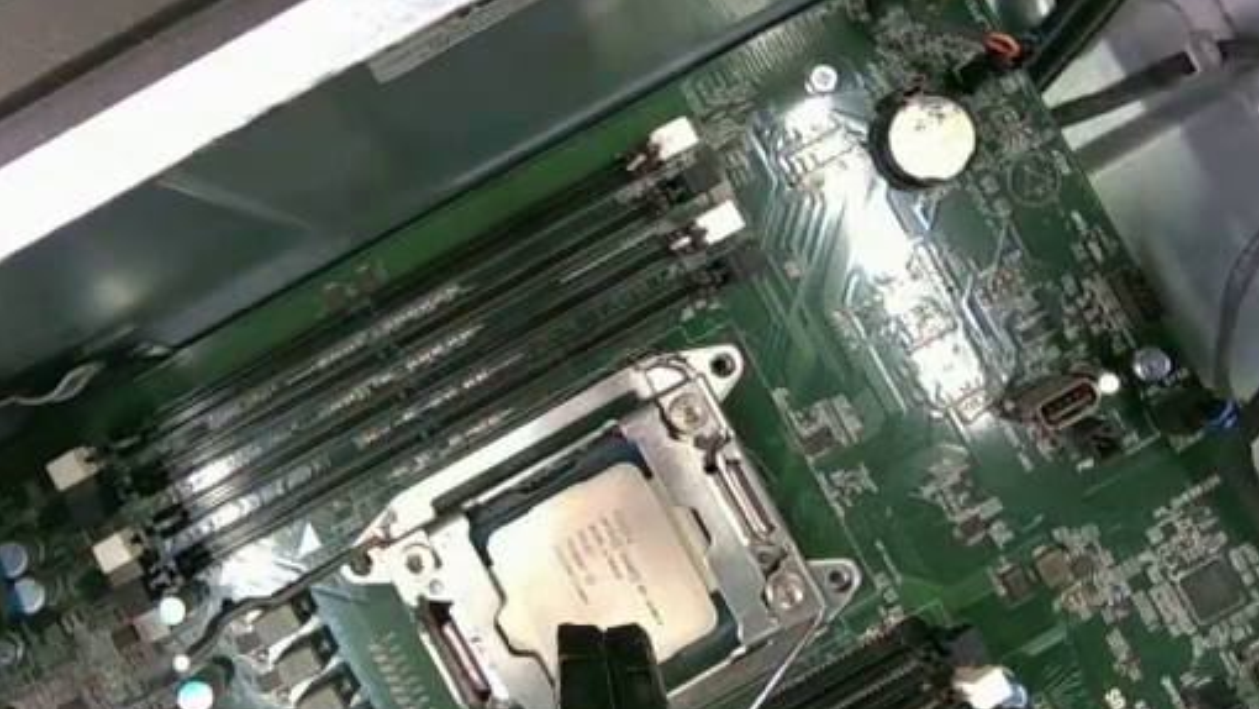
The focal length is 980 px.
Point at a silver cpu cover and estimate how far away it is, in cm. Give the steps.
Pixel: (615, 510)
Edge pixels: (432, 655), (759, 477)
Apparent size = sqrt((759 - 432)**2 + (655 - 477)**2) = 372 px
True size ~ 8.3 cm
Depth = focal length * true size / apparent size = 980 * 8.3 / 372 = 21.9 cm
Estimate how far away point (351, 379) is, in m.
0.22
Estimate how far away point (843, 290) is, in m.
0.23
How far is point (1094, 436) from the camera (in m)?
0.22
